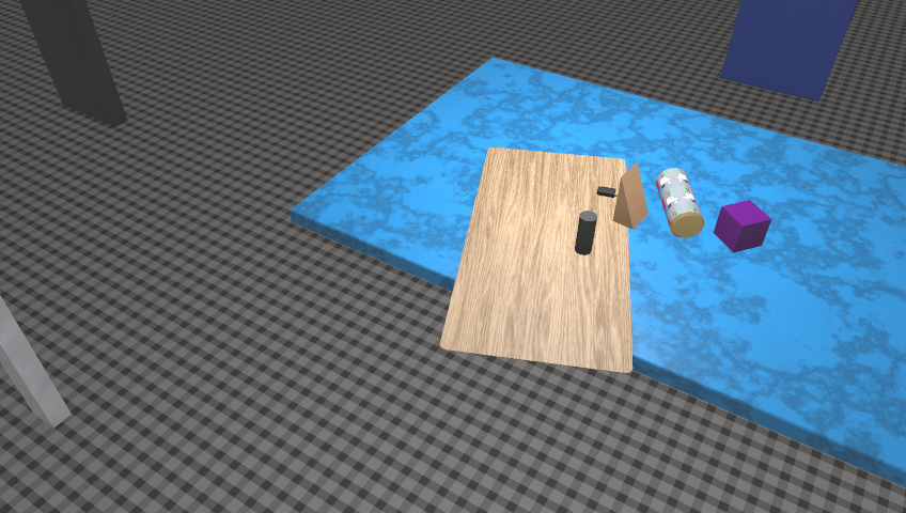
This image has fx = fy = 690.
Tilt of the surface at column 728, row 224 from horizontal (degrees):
90 degrees
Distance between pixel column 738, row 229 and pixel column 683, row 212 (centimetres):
9 centimeters
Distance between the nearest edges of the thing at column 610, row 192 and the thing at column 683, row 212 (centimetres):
6 centimeters
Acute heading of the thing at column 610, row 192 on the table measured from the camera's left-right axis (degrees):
18 degrees
